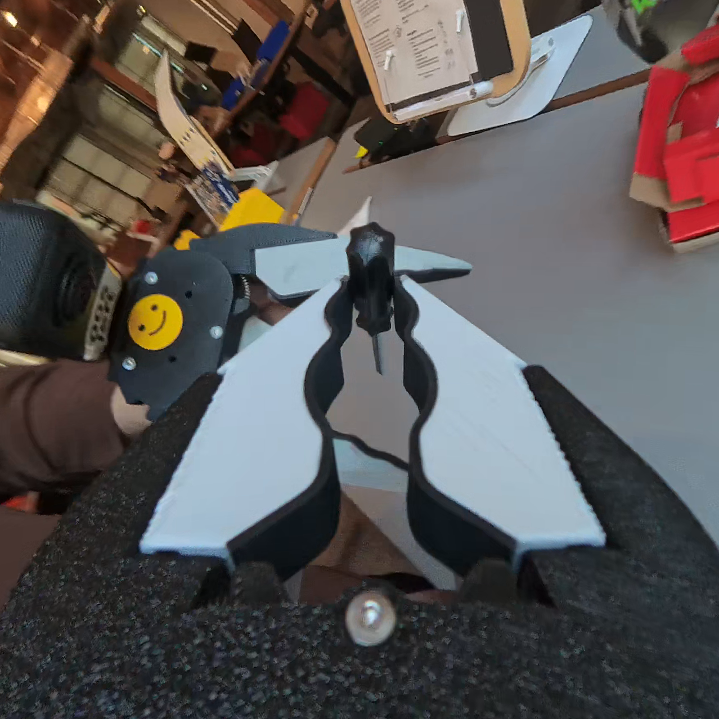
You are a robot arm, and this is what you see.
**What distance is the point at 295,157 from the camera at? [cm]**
~154.4 cm

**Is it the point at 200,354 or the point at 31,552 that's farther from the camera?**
the point at 31,552

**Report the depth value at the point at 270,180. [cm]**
~170.4 cm

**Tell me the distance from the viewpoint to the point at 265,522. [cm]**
~6.8 cm

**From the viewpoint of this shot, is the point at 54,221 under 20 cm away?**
yes

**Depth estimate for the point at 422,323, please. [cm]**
~11.1 cm

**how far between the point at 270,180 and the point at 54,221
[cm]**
~171.7 cm

